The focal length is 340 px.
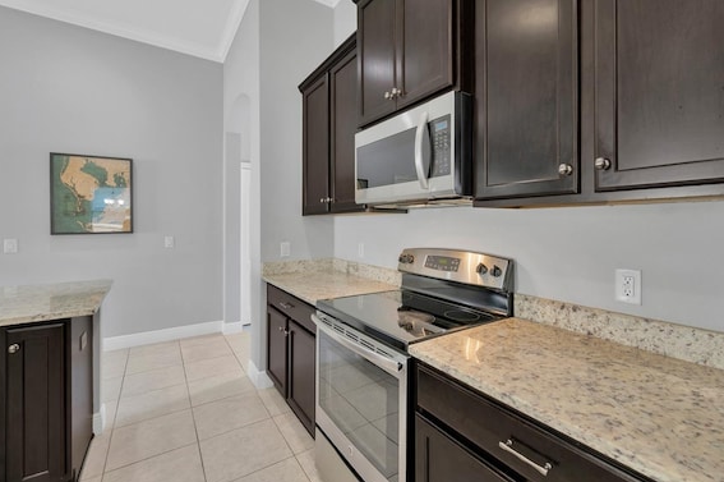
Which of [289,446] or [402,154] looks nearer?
[402,154]

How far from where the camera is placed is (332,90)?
2333 millimetres

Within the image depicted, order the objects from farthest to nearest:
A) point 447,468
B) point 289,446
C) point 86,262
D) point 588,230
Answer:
point 86,262, point 289,446, point 588,230, point 447,468

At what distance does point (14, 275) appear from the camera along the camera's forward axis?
318cm

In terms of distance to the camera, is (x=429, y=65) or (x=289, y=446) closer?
(x=429, y=65)

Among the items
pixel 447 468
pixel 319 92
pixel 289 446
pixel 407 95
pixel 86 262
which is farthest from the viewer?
pixel 86 262

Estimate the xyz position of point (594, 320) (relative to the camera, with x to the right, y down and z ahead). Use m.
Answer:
(0.86, 0.29, 1.22)

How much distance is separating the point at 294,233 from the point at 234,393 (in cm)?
134

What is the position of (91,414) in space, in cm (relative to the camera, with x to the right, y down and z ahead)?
(-164, 105, 218)

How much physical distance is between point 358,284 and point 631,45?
1.85 metres

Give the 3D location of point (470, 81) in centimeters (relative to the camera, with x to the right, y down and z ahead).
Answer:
(42, -62, 128)

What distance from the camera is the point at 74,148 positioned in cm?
335

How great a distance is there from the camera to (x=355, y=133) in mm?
2051

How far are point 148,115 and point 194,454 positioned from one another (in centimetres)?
327

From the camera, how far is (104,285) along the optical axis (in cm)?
231

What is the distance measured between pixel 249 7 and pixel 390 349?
3056 mm

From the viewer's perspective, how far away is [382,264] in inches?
94.8

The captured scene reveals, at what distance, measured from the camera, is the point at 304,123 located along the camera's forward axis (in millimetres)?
2759

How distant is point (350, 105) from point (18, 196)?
3177mm

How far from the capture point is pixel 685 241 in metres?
1.00

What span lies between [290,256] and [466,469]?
2.13 m

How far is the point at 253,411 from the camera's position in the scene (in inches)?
98.4

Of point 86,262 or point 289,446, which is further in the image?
point 86,262
